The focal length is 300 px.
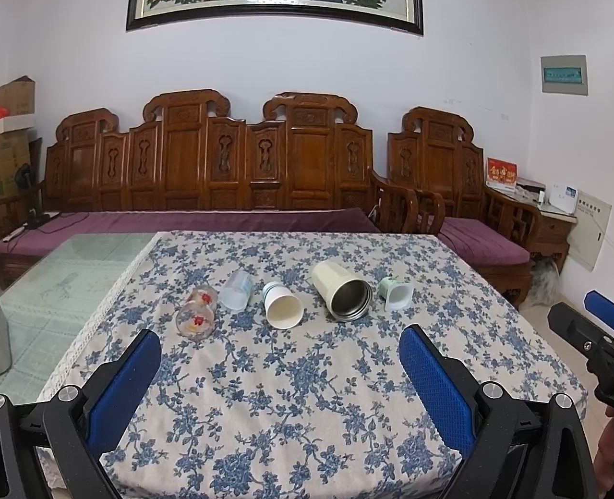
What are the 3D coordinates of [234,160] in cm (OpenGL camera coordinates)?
(-38.7, 48.2, -151.2)

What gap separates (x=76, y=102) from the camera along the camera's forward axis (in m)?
1.299

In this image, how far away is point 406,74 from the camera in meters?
1.472

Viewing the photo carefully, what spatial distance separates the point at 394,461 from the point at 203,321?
38.8 cm

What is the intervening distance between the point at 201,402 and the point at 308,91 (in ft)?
5.183

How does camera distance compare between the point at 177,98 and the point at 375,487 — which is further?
the point at 177,98

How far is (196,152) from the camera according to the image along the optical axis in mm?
1478

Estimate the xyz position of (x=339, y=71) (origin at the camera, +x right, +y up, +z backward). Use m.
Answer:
(0.201, 1.000, -1.448)

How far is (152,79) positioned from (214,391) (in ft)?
5.637

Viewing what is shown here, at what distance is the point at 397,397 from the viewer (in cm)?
39.5

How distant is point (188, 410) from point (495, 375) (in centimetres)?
51.2

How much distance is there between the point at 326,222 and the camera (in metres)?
1.419

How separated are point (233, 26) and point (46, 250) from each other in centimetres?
152.3

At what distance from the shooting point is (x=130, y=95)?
1.358 m

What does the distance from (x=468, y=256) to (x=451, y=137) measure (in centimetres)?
87.6

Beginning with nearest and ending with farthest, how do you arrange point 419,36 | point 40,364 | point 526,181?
1. point 40,364
2. point 419,36
3. point 526,181

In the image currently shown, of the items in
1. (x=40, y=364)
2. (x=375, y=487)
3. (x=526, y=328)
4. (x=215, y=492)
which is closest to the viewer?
(x=215, y=492)

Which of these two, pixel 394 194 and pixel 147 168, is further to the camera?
pixel 147 168

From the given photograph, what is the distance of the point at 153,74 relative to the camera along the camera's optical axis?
133.0 cm

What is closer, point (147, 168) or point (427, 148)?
point (147, 168)

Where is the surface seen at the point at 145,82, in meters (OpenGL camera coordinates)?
(-0.929, 0.992, -1.342)

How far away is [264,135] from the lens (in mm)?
1505

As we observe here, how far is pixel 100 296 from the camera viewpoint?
554 millimetres
